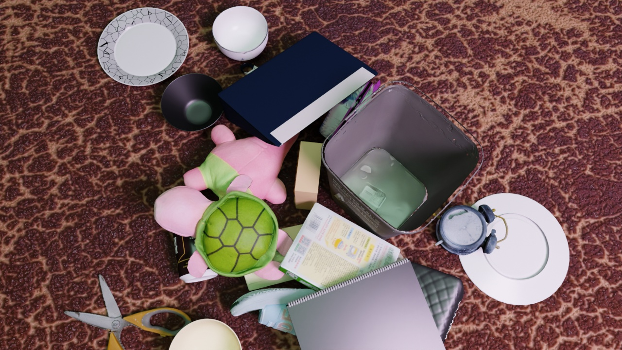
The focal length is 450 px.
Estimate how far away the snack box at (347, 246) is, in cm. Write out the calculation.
Endpoints: (309, 211), (397, 260)
Physical size ≈ 16.6 cm
Size in the image = √((397 - 309)² + (260 - 211)²) = 101 px
Depth = focal length · physical size / size in the image = 450 · 16.6 / 101 = 74.0 cm
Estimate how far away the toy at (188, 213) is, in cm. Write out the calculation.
Endpoints: (166, 230), (283, 231)
Physical size ≈ 19.2 cm
Size in the image = √((283 - 166)² + (231 - 230)²) = 117 px
Depth = focal length · physical size / size in the image = 450 · 19.2 / 117 = 73.8 cm
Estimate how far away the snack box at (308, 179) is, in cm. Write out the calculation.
Endpoints: (311, 142), (303, 209)
Physical size ≈ 12.2 cm
Size in the image = √((311 - 303)² + (209 - 142)²) = 67 px
Depth = focal length · physical size / size in the image = 450 · 12.2 / 67 = 81.9 cm
